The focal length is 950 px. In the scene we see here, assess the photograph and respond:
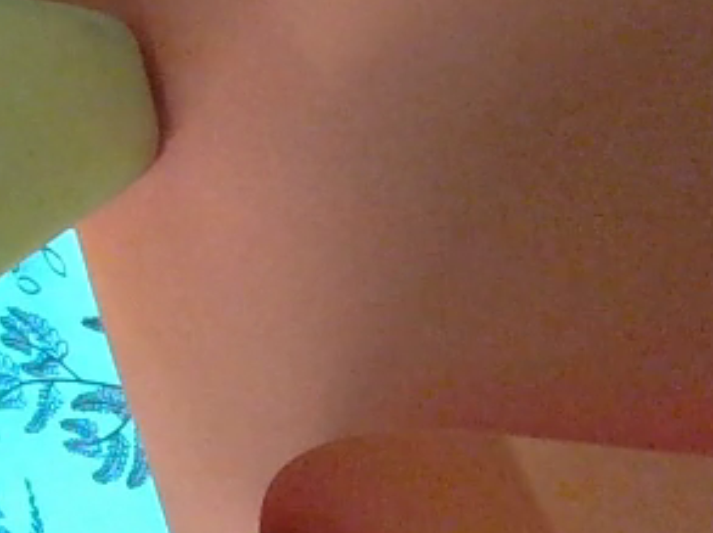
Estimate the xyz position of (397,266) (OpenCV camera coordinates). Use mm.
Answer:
(3, 0, 79)

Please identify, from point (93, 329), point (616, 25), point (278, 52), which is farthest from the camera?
point (93, 329)

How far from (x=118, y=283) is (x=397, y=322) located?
4.4 centimetres

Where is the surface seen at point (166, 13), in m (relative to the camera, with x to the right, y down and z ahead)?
(-0.018, -0.025, 0.090)

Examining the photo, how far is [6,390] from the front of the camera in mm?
146

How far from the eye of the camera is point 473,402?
7.8 centimetres

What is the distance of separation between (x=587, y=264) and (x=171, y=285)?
0.167 feet

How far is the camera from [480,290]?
0.074 meters

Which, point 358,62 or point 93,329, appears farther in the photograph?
point 93,329

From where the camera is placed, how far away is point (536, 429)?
7.4cm

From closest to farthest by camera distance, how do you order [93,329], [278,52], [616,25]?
[616,25], [278,52], [93,329]

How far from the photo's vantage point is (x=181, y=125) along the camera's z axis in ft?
0.307

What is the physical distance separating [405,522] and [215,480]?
3.3 centimetres

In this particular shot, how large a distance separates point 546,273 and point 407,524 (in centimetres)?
2.7

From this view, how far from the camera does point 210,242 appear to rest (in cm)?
9.6

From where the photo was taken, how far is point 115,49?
8.9cm

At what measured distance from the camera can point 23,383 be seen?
0.462 ft

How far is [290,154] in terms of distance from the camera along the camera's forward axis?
0.083 meters

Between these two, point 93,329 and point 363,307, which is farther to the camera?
point 93,329

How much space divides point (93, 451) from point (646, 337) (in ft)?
0.291

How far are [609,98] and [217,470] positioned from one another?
0.065 meters

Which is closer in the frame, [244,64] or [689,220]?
[689,220]

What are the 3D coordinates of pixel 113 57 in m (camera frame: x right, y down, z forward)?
(-0.023, -0.020, 0.088)
